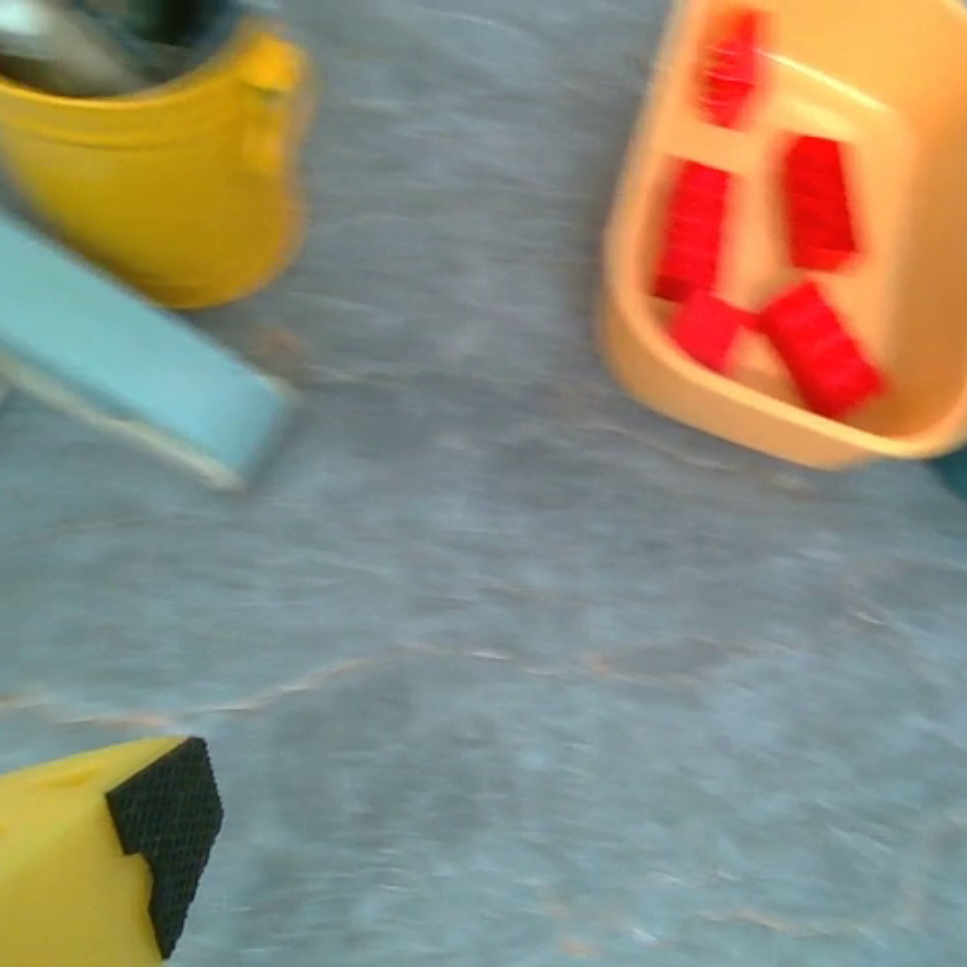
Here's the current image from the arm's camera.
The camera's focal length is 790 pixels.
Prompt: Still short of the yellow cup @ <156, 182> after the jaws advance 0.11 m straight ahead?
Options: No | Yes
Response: Yes

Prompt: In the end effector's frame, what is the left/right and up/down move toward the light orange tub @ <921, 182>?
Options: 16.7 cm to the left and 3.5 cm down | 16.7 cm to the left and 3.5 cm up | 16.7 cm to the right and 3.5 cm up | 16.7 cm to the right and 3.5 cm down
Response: 16.7 cm to the right and 3.5 cm up

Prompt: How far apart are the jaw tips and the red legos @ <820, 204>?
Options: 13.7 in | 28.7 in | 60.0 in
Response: 13.7 in

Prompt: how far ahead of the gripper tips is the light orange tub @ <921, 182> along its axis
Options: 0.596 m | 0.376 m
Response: 0.376 m

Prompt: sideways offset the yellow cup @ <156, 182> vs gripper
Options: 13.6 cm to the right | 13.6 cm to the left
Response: 13.6 cm to the left

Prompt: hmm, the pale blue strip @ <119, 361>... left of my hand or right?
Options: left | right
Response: left

